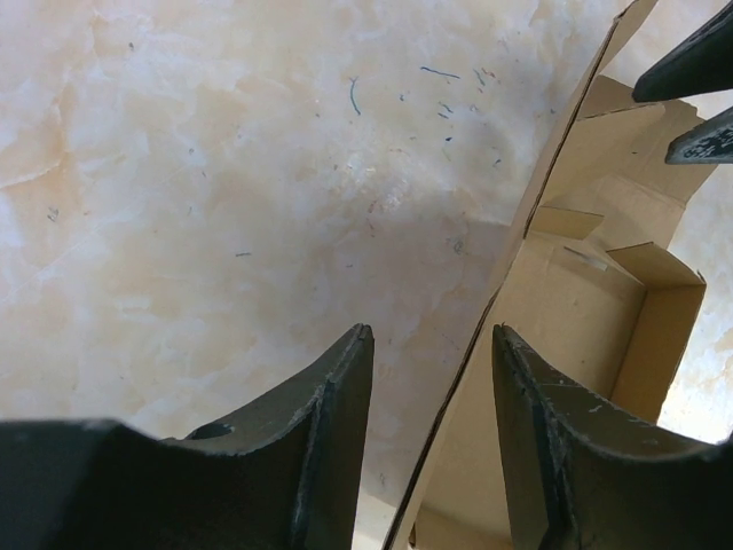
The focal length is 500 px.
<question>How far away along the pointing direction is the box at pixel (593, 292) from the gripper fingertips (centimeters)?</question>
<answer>11.5</answer>
